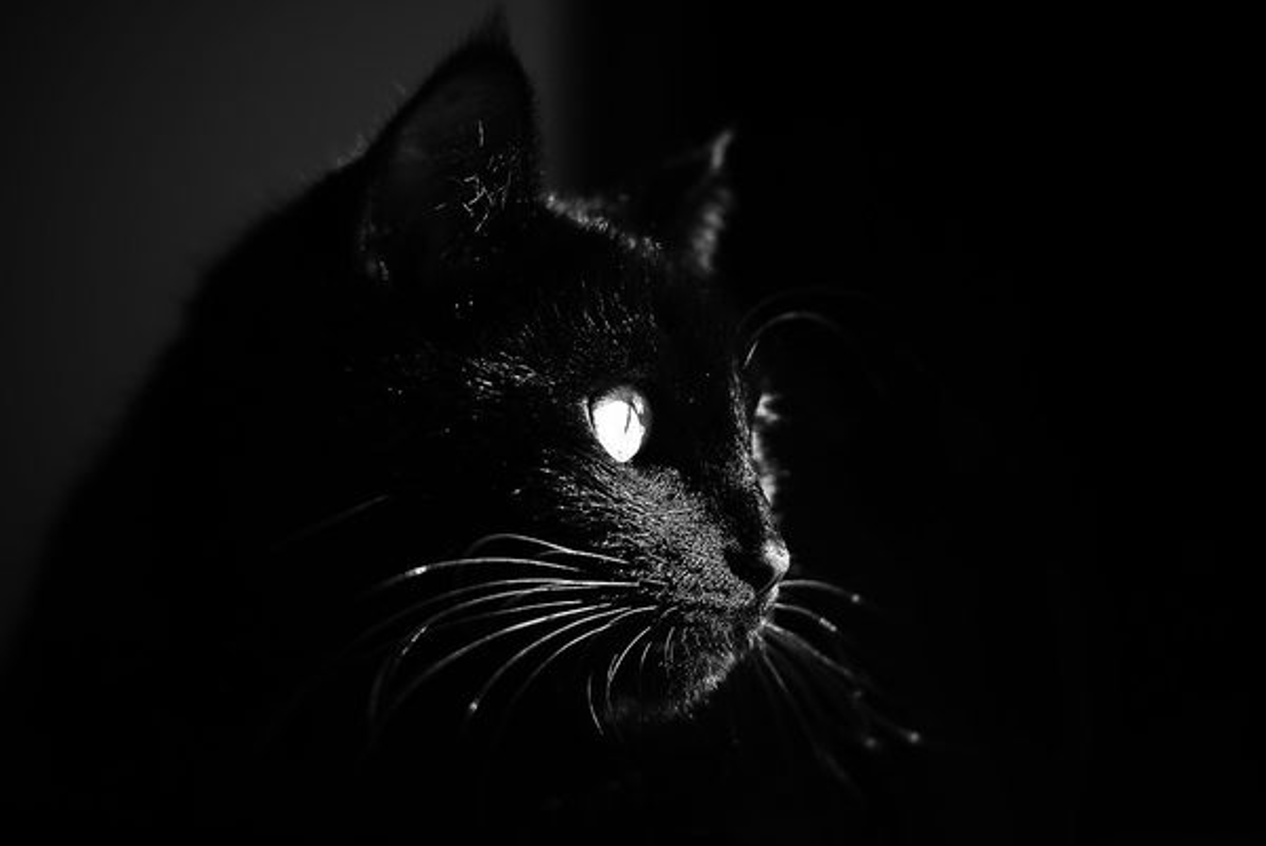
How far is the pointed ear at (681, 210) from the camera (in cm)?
61.5
